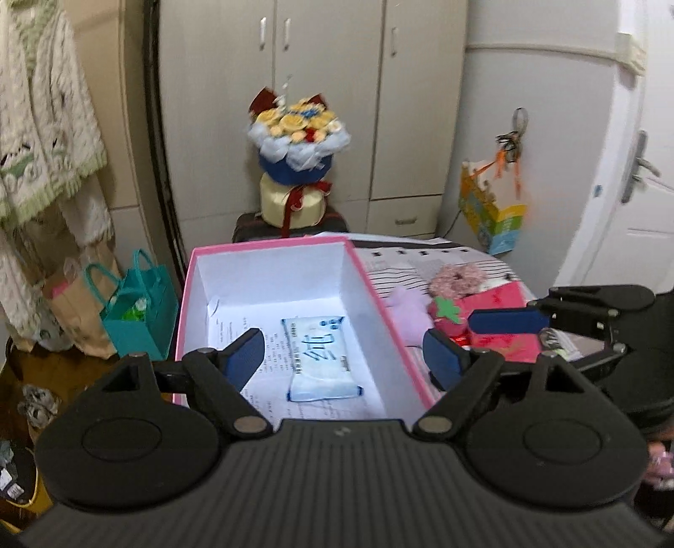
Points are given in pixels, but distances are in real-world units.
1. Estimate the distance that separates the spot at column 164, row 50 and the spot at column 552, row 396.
105.8 cm
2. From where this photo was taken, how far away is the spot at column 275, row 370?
36.3 cm
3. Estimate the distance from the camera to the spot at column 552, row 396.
6.0 cm
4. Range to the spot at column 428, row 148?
113.7 cm
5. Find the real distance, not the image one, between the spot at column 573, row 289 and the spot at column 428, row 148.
107.9 cm
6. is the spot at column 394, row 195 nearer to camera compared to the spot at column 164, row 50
nope
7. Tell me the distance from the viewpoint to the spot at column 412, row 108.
102.3 cm
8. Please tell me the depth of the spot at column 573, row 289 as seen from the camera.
17.7 cm
